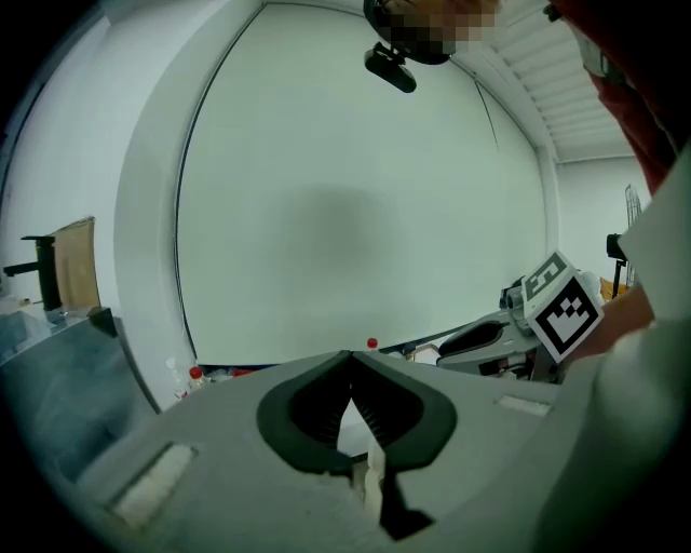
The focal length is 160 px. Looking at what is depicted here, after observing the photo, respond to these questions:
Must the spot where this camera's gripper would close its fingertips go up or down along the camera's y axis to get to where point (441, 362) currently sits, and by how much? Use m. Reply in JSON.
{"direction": "down", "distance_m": 0.061}

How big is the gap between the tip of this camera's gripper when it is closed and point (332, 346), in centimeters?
51.7

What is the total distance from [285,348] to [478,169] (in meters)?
1.321

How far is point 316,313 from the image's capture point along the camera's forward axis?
0.539 metres

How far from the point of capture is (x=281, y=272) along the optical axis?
48.6 centimetres

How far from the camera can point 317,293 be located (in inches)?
20.84

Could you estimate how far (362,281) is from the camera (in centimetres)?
56.8

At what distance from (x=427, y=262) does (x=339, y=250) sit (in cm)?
38.0

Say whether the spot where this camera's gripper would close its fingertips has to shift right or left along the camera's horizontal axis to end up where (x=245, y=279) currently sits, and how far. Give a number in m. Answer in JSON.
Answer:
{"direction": "left", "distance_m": 0.319}

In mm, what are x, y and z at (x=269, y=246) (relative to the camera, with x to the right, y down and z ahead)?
(-233, -79, 463)

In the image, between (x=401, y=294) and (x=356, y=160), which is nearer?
(x=356, y=160)

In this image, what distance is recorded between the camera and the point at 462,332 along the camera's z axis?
0.210 m

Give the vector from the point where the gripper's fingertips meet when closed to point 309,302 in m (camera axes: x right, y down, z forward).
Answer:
(-0.131, 0.047, 0.416)

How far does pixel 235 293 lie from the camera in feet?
1.486

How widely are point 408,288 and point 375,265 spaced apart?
0.186m

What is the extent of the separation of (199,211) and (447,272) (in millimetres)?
990

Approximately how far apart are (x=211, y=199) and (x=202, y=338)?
1.524ft

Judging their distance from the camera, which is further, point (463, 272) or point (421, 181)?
point (463, 272)

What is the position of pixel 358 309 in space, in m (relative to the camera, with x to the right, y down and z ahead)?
(0.046, 0.133, 0.582)

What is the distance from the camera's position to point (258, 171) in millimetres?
414

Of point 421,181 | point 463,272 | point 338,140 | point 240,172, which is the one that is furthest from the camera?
point 463,272

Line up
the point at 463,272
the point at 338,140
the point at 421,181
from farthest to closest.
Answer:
the point at 463,272
the point at 421,181
the point at 338,140

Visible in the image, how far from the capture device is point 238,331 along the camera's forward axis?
47.0 centimetres

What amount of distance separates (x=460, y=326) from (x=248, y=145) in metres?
1.274

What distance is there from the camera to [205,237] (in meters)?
0.399

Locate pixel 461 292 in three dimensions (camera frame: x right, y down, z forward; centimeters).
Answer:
(60.1, 10.1, 74.6)

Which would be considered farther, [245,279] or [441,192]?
[441,192]
